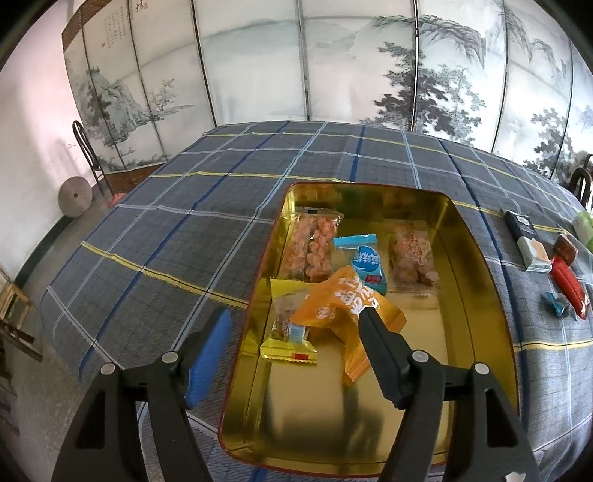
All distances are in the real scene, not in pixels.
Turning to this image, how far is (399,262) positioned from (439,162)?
1.078 ft

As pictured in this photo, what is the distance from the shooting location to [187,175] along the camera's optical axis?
404mm

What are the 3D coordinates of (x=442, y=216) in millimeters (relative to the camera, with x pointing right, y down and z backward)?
(162, -28, -219)

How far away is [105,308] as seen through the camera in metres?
0.19

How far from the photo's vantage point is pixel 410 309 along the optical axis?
0.577ft

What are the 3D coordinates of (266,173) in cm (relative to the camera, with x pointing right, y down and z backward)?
(-4.9, -11.1, -36.7)

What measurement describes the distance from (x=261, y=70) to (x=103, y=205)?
2119 millimetres

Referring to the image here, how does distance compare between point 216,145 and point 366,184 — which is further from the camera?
point 216,145

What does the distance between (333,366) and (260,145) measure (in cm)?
45.7

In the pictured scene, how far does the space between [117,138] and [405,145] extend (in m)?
1.91

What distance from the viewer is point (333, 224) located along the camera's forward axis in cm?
22.5

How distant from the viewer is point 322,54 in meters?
0.77

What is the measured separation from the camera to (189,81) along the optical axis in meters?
0.93

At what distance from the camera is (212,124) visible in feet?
3.64

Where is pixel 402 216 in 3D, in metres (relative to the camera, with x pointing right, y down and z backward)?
(0.120, -0.029, -0.242)

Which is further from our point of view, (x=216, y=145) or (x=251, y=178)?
(x=216, y=145)

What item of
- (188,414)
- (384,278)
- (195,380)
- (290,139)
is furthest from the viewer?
(290,139)

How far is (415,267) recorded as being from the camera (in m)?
0.18

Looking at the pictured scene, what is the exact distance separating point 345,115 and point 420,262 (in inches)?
39.35

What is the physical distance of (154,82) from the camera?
93.4 centimetres

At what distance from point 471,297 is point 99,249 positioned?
0.48 meters

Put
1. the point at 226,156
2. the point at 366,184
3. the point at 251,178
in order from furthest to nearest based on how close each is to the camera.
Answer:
the point at 226,156 > the point at 251,178 > the point at 366,184

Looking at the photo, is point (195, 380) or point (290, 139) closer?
point (195, 380)
